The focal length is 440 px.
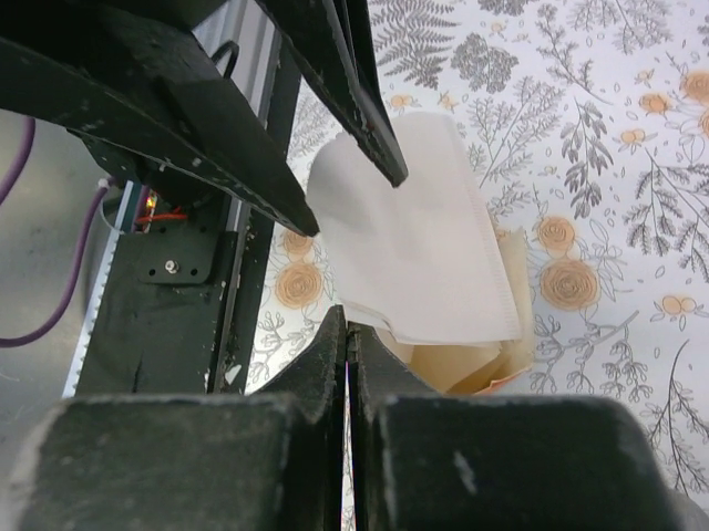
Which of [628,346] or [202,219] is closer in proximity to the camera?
[628,346]

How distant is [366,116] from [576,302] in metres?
0.247

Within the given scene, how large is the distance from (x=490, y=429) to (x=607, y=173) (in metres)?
0.364

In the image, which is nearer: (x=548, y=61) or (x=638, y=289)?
(x=638, y=289)

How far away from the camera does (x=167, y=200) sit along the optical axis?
14.70 inches

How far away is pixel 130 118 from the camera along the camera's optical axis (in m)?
0.103

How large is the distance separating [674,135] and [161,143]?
37.9cm

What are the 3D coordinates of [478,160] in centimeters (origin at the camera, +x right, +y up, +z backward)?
(10.4, 8.8, -35.9)

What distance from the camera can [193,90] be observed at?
0.120m

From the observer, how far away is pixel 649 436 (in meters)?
0.265

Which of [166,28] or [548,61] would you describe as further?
[548,61]

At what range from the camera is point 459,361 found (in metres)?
0.179

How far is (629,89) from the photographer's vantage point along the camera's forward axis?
0.356 metres

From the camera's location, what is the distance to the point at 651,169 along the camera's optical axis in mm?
327

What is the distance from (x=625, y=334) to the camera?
28.8 centimetres

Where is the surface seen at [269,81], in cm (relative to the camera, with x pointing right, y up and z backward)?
(-8.4, 18.9, -44.0)

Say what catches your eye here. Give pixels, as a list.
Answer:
- coffee filter [415, 238]

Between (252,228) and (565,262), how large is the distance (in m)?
0.256
